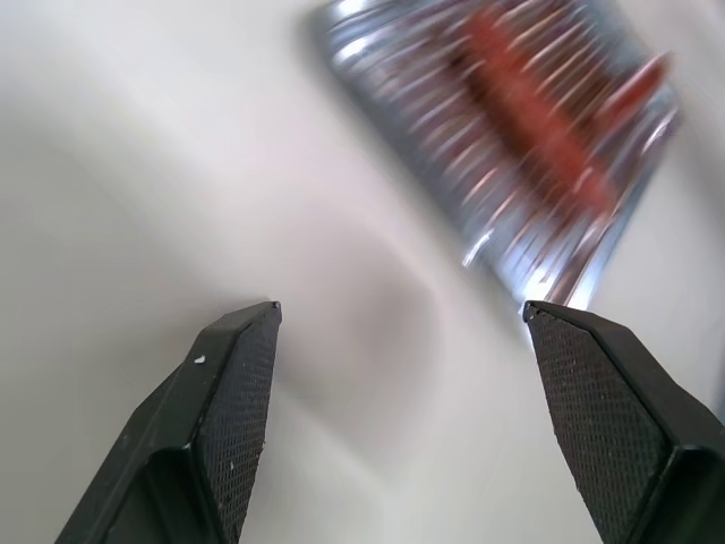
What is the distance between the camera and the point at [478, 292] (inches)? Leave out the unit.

5.7

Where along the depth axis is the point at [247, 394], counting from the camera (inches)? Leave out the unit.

3.1

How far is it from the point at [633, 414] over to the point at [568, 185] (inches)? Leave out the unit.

5.4

